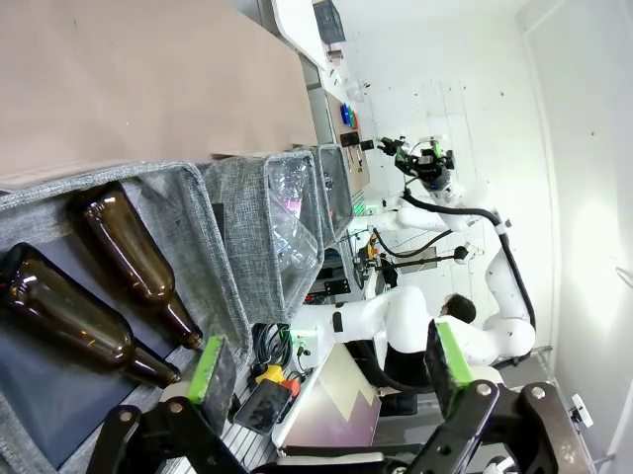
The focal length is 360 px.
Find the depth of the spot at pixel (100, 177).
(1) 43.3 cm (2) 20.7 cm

2

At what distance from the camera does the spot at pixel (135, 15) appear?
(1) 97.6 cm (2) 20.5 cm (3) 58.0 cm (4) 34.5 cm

4

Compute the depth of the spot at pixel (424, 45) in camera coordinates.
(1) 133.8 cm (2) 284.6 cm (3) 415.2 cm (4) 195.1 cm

2

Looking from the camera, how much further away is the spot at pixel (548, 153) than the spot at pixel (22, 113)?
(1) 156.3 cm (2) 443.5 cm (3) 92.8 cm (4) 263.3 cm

4

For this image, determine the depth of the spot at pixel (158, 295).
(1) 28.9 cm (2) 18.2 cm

1

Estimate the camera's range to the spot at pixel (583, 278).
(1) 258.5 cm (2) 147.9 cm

1

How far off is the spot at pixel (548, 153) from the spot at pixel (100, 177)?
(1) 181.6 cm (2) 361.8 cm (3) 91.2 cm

2

